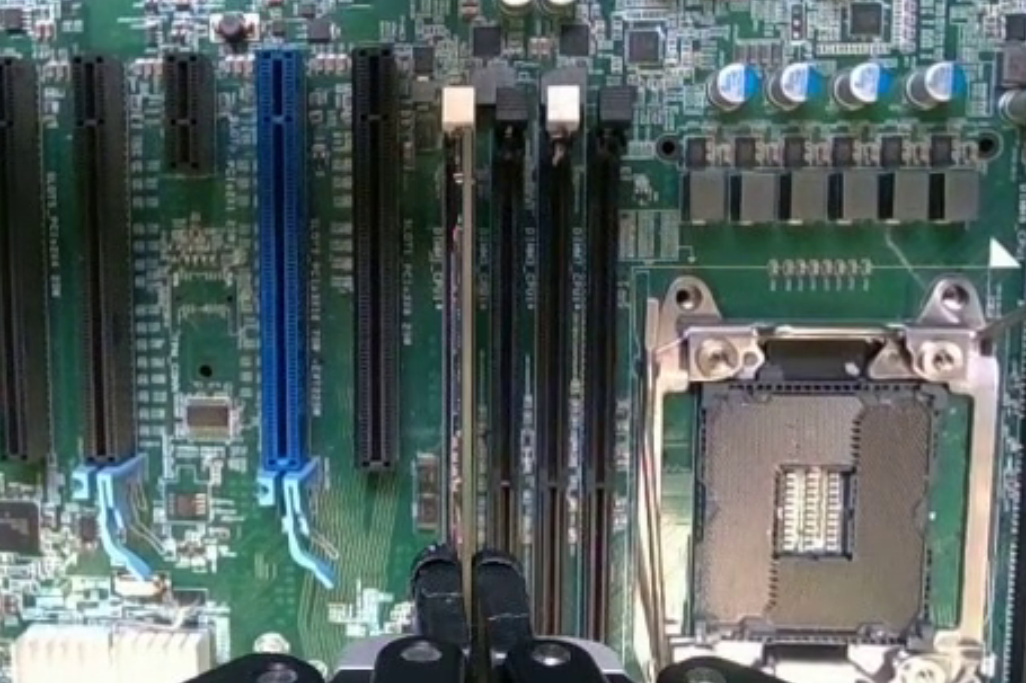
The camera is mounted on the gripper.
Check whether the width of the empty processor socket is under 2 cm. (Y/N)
N
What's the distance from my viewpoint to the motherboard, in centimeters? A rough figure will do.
approximately 20 cm
